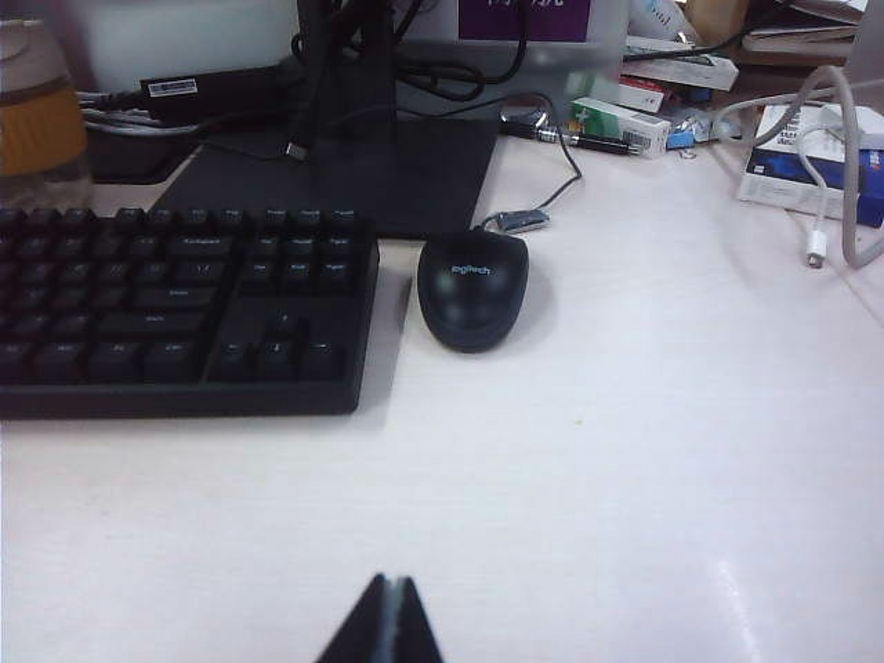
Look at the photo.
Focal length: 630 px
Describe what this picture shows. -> A pale desktop holds a black keyboard, a black mouse and a dark stand, with cables, small boxes and other clutter towards the back and a dark gripper tip at the bottom edge.
Give the horizontal offset in the image from the fingertips to the keyboard at (171, 311). Report lengths in centimeters. -> 12.8 centimetres to the left
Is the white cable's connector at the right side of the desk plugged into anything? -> No, the white connector is lying loose on the desk.
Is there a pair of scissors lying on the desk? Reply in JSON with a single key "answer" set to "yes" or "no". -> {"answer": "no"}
